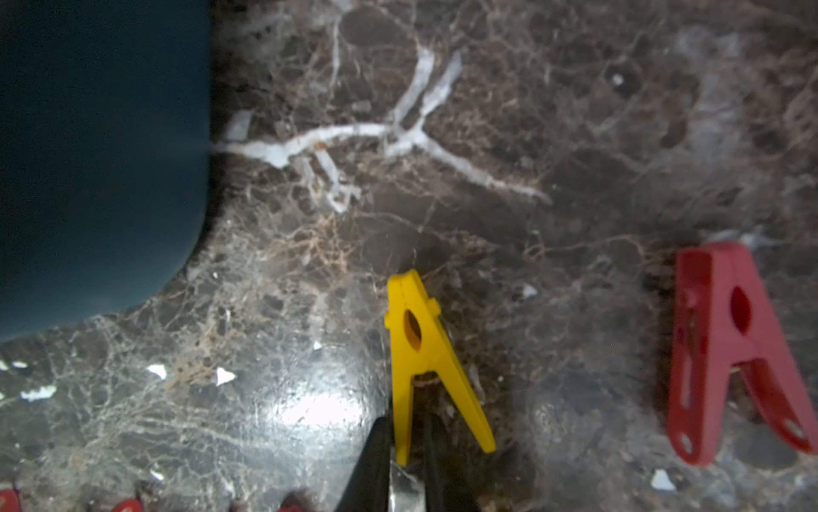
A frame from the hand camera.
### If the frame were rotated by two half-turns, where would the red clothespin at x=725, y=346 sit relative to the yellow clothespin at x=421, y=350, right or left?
right

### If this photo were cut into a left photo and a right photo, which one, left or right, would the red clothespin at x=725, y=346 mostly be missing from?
left

